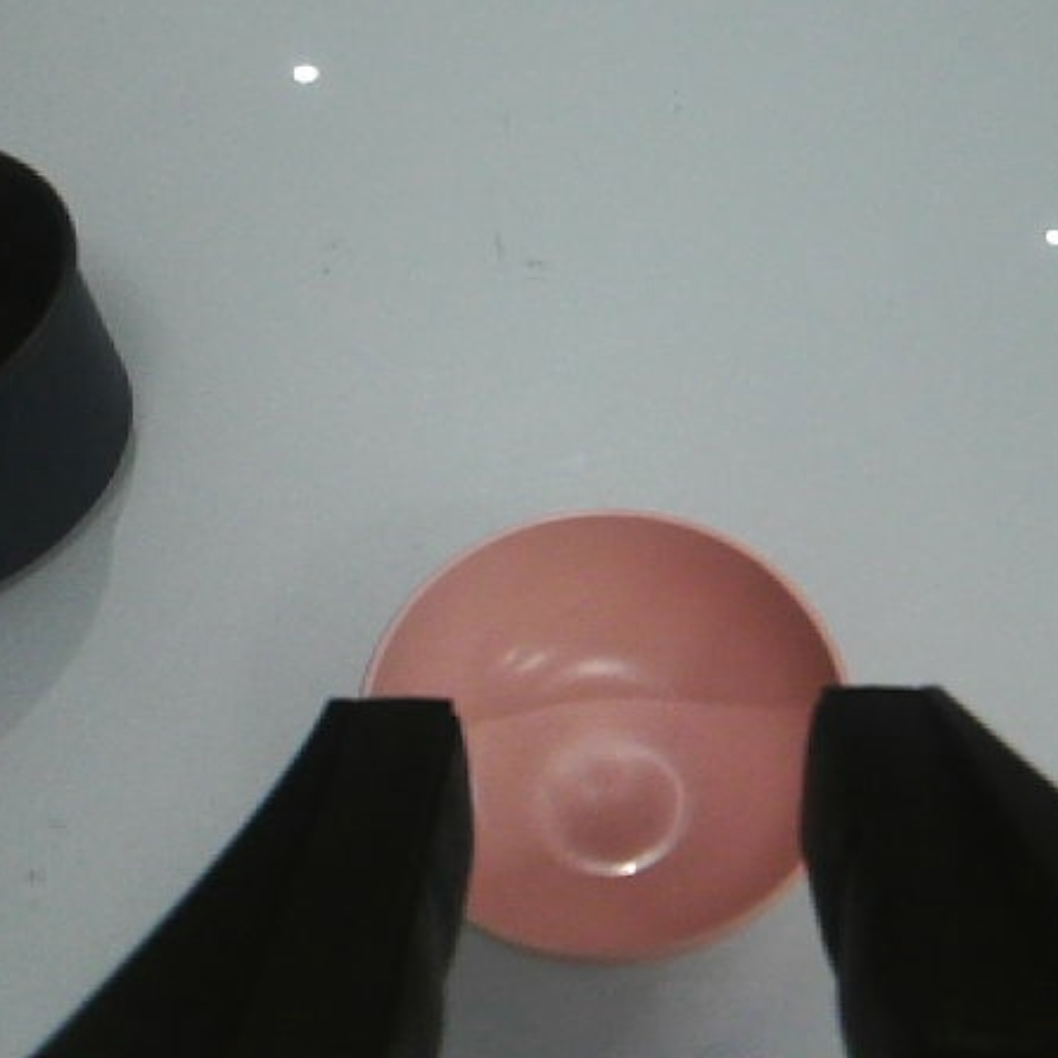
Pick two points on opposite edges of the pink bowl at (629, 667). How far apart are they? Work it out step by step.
True size ≈ 12.8 cm
Edges: (533, 525), (722, 934)
Size in pixels = √((722 − 533)² + (934 − 525)²) = 451 px
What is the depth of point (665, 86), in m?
0.622
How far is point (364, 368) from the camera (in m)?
0.484
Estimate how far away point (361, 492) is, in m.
0.441
